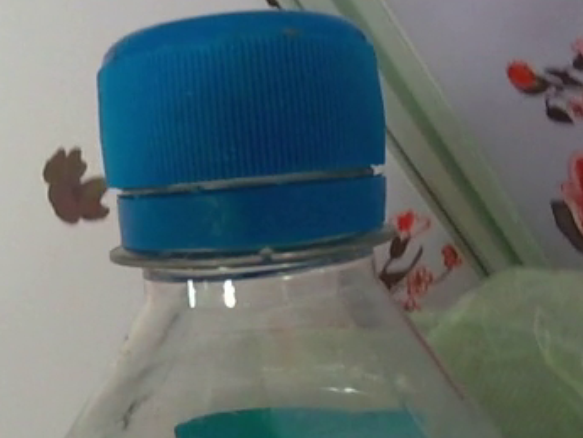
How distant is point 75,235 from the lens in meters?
0.349

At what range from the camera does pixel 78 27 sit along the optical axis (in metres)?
0.330

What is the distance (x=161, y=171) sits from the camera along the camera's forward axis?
0.071 metres

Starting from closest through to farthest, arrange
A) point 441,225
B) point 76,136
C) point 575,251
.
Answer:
point 76,136 → point 575,251 → point 441,225

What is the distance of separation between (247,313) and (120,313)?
312 mm

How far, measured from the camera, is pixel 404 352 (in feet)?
0.247

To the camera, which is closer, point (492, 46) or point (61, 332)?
point (492, 46)

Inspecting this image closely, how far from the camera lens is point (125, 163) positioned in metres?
0.074

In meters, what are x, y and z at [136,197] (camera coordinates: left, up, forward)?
(0.018, 0.002, 0.075)

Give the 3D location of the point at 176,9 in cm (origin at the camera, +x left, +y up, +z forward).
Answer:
(6.0, 10.9, 34.7)

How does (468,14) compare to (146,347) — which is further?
(468,14)

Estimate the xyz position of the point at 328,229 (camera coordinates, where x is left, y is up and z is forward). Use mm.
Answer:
(-4, -1, 73)

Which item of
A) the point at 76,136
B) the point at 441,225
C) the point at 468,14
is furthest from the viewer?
the point at 441,225

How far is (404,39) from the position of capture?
35.7cm

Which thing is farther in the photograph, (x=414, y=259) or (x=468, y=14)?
(x=414, y=259)

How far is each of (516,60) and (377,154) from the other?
0.250 metres

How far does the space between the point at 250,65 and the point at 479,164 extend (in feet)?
1.142

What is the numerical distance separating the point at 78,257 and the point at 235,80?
1.004 feet

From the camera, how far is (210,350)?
70mm

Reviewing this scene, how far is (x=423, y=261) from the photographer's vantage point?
441 mm

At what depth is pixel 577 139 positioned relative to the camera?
1.038 ft

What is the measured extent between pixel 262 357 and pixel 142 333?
0.64 inches
